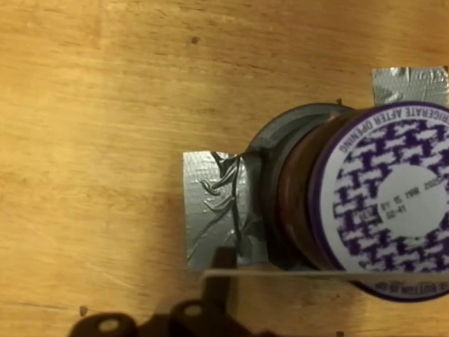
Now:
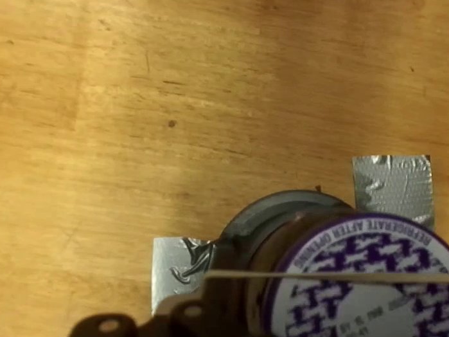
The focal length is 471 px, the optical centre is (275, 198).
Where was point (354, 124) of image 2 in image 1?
[373, 36]
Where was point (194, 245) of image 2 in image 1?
[222, 158]
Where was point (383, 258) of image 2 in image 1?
[420, 143]
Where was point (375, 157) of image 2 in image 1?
[394, 69]
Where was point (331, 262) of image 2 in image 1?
[373, 147]
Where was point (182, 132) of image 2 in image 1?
[205, 48]
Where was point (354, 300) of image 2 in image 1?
[393, 181]
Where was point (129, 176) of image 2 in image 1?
[156, 93]
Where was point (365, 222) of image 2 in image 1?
[403, 109]
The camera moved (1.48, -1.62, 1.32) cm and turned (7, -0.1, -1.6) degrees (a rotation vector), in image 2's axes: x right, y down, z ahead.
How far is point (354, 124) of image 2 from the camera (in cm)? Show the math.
Match in image 1: (373, 36)
Lens distortion: small
With the camera's turn undone = (373, 36) rotated by (-7, 0.1, 1.6) degrees = (374, 101)
Parallax in y = 101 - 124 = -23 px
Pixels from centre = 101 - 198 = -97 px
Depth = (focal length × move down - pixels from centre × move ahead) / parallax = (471 × (-1.62) - (-97) × 1.32) / (-23) = (-763.02 - (-128.04)) / (-23) = -634.98 / (-23) = 27.6 cm
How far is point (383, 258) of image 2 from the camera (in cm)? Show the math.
Match in image 1: (420, 143)
Lens distortion: small
With the camera's turn undone = (420, 143) rotated by (-7, 0.1, 1.6) degrees = (421, 205)
Parallax in y = 205 - 258 = -53 px
Pixels from centre = 205 - 198 = 7 px
Depth = (focal length × move down - pixels from centre × move ahead) / parallax = (471 × (-1.62) - 7 × 1.32) / (-53) = (-763.02 - 9.24) / (-53) = -772.26 / (-53) = 14.6 cm
